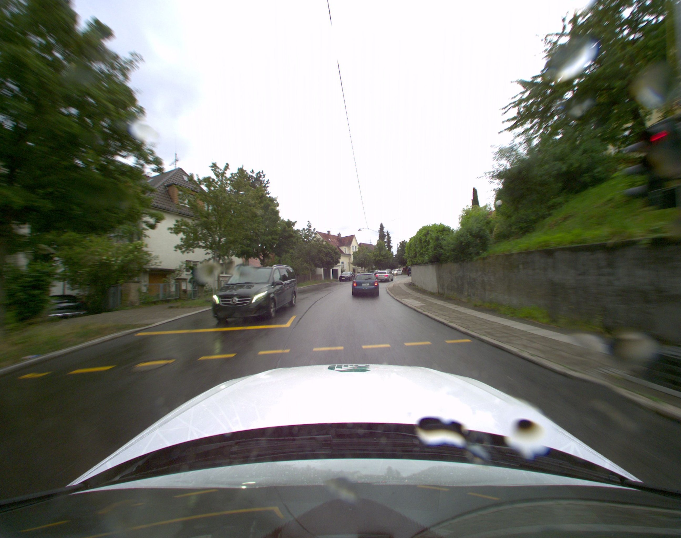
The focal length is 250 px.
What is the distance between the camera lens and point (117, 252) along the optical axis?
1366cm

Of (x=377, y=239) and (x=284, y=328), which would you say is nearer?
(x=284, y=328)

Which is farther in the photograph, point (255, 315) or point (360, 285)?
point (360, 285)

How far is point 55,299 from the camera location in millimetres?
9275

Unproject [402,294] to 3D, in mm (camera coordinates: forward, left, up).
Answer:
(15302, -3456, -1610)

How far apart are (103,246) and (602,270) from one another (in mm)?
20742

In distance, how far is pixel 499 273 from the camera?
8.63 metres

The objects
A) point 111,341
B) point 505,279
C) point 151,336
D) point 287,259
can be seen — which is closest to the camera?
point 111,341

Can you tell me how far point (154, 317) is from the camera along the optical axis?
993cm

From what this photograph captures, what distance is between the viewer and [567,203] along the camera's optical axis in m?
8.23

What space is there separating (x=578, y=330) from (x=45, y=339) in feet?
39.5

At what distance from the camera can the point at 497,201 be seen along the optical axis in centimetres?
1204

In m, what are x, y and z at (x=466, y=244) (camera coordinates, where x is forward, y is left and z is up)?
(10.34, -4.92, 0.91)

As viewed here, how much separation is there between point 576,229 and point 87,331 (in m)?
12.6

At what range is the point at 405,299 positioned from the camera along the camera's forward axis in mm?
13002

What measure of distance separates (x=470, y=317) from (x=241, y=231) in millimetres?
13769

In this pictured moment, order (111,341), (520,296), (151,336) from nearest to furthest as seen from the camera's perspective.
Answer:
(111,341) < (151,336) < (520,296)

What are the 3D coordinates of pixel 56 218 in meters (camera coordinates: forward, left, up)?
(6.48, 7.33, 1.22)

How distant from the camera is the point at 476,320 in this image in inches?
282

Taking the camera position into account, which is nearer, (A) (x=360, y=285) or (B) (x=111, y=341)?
(B) (x=111, y=341)

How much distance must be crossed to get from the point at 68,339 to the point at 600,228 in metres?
12.6

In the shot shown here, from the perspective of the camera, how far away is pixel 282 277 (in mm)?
10179

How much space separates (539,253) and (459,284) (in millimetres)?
4734
